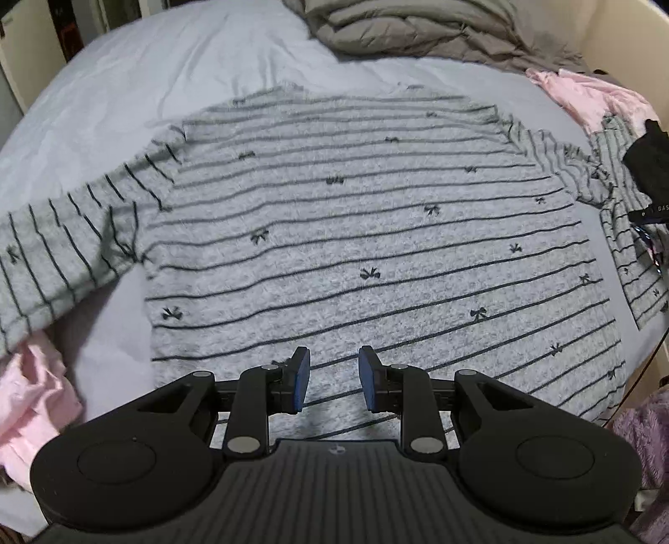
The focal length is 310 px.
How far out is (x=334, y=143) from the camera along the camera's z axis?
1.115 ft

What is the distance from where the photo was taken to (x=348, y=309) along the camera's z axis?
249 mm

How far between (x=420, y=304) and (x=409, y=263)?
0.040 meters

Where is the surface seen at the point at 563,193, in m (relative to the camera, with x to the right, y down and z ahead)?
(0.333, -0.124, 0.362)

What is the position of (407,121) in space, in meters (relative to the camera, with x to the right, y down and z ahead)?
(0.094, -0.211, 0.379)

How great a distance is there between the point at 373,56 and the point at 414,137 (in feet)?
1.008

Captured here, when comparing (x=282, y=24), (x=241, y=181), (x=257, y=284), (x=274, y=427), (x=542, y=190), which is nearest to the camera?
(x=274, y=427)

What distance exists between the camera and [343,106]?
0.380 m

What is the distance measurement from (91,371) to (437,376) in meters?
0.297

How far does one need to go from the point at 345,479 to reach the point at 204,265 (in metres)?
0.246

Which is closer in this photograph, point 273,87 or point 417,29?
point 273,87

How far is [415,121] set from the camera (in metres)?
0.381

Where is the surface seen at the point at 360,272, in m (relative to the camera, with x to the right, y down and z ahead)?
(0.018, -0.004, 0.262)

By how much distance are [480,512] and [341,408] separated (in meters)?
0.182

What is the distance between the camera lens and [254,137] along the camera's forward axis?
0.334 meters

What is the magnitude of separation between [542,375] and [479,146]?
1.003 feet

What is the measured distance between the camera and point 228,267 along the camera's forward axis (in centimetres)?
26.2

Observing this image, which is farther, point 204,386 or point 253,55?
point 253,55

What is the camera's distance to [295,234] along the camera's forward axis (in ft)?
0.907

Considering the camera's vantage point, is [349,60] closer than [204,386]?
No

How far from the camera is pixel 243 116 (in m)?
0.345

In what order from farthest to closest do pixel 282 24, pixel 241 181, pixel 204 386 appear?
pixel 282 24
pixel 241 181
pixel 204 386

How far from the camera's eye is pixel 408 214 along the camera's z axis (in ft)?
0.985
